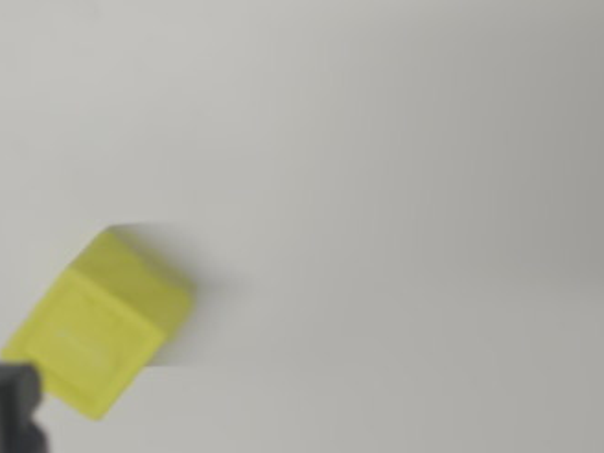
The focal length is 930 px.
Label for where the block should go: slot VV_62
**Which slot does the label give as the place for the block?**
slot VV_62

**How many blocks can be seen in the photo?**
one

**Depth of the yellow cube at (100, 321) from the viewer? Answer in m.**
about 0.435 metres

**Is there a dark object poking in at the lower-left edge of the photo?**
Yes, a dark object is partly visible there.

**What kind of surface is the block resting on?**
a plain, light grey surface

